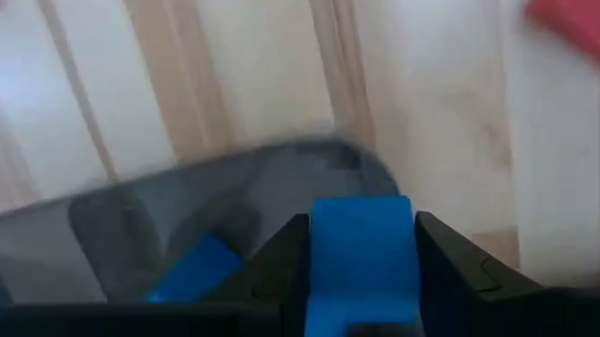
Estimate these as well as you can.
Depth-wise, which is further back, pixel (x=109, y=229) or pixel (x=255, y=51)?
pixel (x=109, y=229)
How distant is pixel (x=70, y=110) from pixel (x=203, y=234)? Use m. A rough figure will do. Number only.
0.10
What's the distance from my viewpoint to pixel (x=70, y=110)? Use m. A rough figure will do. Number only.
0.20
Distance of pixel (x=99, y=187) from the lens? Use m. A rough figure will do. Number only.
0.22
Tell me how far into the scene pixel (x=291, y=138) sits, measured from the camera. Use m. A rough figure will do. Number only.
0.19
